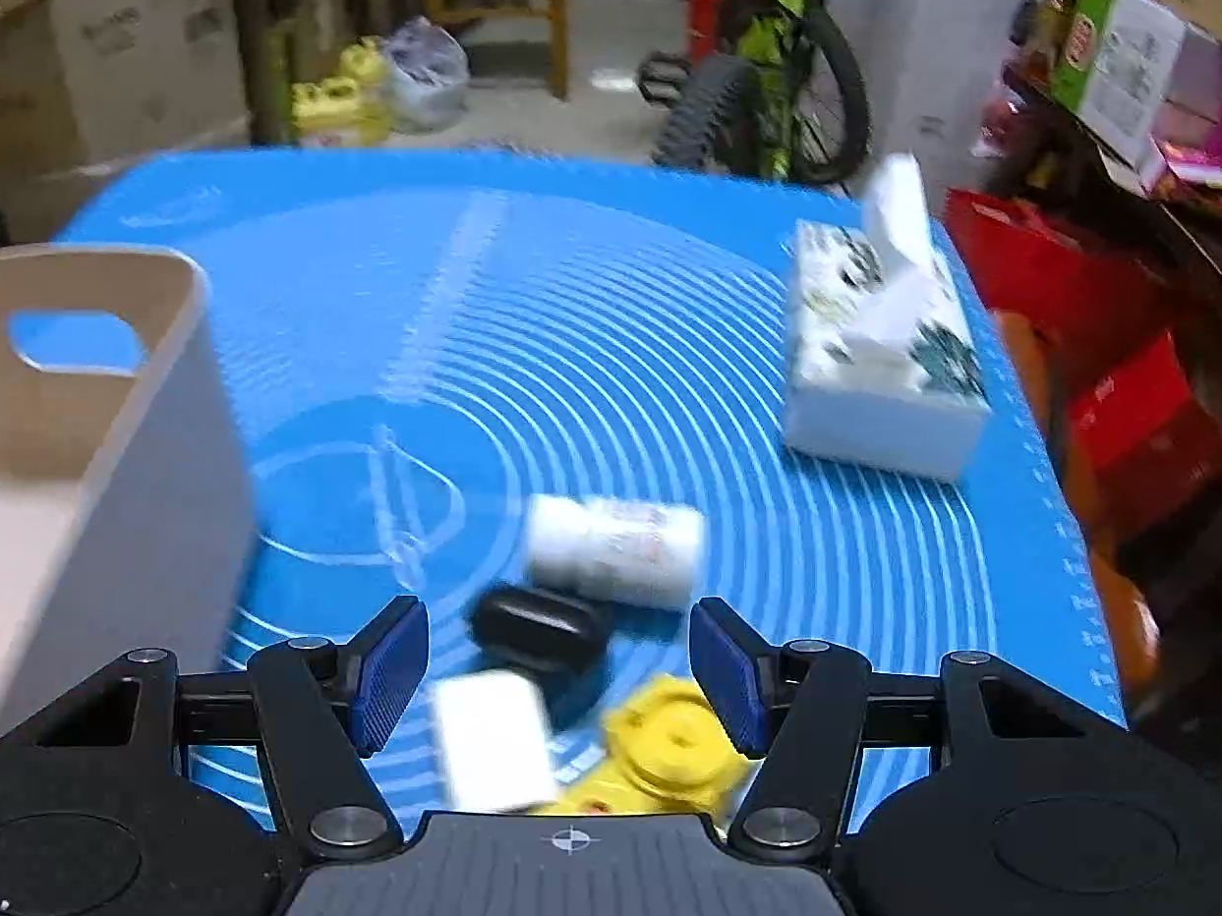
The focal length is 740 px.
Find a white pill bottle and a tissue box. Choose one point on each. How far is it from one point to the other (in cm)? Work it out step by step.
White pill bottle: pixel (605, 550), depth ≈ 24.6 cm
Tissue box: pixel (910, 413), depth ≈ 28.8 cm
Offset in the image plane ≈ 14.1 cm
Depth offset = 28.8 − 24.6 = 4.2 cm
Distance = √(offset in the image plane² + depth offset²) = √(14.1² + 4.2²) = 14.7 cm
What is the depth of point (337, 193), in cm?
48.2
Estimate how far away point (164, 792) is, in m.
0.056
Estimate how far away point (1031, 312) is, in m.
0.831
